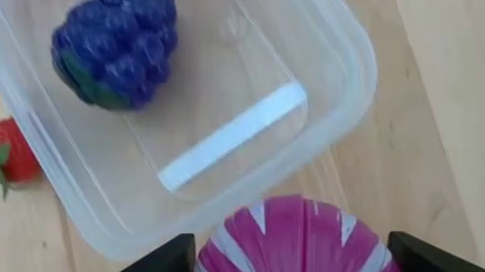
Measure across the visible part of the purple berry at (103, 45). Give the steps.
Actual size ≈ 5.0 cm
Opposite edges: (52, 45), (176, 45)
Size in pixels = 176 − 52 = 124 px
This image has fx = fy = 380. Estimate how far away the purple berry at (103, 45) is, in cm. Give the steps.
Distance = focal length × actual size / size in pixels = 380 × 5.0 / 124 = 15.3 cm
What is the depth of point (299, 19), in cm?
18.4
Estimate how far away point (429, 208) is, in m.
0.17
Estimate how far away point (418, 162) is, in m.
0.17
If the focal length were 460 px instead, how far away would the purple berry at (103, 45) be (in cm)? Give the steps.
Distance = focal length × actual size / size in pixels = 460 × 5.0 / 124 = 18.5 cm
